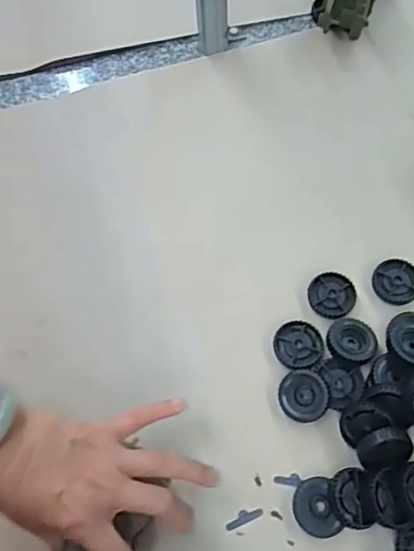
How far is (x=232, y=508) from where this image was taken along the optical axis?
47.4 cm

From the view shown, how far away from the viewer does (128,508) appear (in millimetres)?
388

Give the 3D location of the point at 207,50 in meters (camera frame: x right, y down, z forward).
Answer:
(0.000, -0.271, 0.663)

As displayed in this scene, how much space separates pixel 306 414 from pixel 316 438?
2.2 cm

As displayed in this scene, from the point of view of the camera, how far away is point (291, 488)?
477 mm

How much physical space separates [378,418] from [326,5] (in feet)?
1.483

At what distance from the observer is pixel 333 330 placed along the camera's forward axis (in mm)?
518

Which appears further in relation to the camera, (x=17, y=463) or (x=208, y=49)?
(x=208, y=49)

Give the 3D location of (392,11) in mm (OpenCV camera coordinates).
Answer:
(226, -322, 668)

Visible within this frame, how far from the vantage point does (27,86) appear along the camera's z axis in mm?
667

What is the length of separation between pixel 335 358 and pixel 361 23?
40.0 cm

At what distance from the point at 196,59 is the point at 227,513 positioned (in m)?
0.495

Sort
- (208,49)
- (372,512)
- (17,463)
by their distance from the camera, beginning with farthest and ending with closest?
1. (208,49)
2. (372,512)
3. (17,463)

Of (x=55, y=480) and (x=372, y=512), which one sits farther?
(x=372, y=512)

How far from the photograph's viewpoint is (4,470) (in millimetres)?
368

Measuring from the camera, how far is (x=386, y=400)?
47.6cm

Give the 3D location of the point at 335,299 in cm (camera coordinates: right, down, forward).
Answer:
(12.2, 2.2, 53.3)

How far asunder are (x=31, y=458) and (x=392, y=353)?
1.005 ft

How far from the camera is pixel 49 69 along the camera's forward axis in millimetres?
674

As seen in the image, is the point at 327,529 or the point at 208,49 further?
the point at 208,49

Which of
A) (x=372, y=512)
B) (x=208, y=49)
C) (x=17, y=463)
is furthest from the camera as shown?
(x=208, y=49)

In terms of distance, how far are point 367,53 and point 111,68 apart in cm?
31.4

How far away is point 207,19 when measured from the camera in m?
0.638
